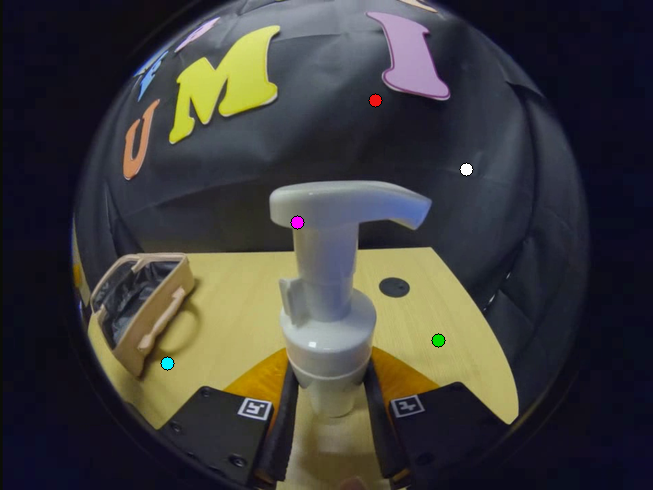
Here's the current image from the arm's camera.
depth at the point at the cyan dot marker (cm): 24.0
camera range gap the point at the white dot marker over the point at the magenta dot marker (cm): 37.8
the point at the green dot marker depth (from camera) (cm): 27.7
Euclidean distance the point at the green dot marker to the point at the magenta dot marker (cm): 32.0
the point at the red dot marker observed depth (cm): 37.5
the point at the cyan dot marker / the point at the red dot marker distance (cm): 67.6
